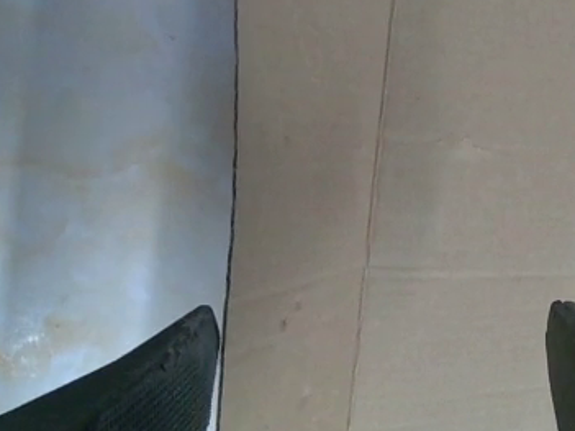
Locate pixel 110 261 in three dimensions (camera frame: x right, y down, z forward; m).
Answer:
(-0.052, 0.014, 0.221)

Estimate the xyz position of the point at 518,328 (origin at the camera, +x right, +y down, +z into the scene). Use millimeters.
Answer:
(73, 36, 217)

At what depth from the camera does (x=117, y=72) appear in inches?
8.10

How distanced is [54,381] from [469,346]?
0.418ft

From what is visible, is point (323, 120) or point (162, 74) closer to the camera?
point (323, 120)

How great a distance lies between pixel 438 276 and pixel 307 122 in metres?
0.062

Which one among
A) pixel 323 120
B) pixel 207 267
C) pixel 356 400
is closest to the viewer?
pixel 323 120

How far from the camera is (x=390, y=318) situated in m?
0.200

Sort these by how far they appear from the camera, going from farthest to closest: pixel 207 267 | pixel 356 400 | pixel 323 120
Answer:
1. pixel 207 267
2. pixel 356 400
3. pixel 323 120

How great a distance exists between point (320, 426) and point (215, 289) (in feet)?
0.207

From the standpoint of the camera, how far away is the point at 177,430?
0.119 metres

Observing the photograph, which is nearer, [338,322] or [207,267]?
[338,322]

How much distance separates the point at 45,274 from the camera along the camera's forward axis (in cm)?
21.6

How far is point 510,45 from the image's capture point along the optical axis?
20.0cm

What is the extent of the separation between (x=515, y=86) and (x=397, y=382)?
0.094 m

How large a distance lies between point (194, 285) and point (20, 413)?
0.140m

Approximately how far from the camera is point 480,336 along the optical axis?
0.695 ft

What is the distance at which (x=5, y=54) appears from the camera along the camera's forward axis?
0.643 feet

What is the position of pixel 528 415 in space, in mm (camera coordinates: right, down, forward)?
(80, 66, 224)

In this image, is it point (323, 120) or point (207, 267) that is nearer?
point (323, 120)

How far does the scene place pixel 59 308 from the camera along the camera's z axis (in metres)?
0.220

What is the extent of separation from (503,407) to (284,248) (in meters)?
0.098

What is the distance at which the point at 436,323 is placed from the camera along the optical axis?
0.206 metres
